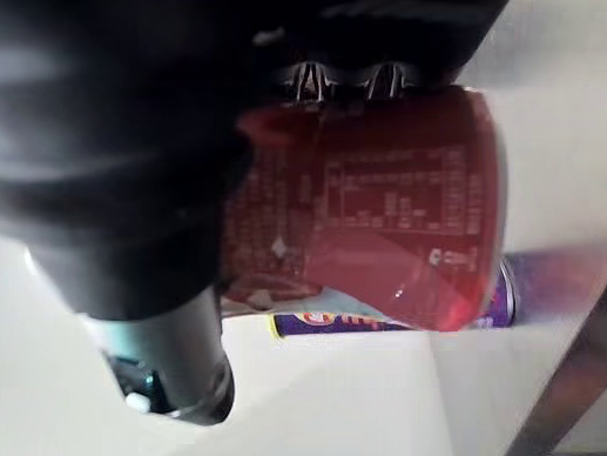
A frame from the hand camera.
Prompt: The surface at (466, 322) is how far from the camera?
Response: 9.3 cm

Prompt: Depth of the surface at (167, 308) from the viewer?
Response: 6.8 cm

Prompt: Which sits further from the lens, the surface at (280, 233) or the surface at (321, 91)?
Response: the surface at (321, 91)

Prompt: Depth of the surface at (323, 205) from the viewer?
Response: 8.6 cm

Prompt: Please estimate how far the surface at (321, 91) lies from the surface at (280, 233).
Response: 5.4 cm

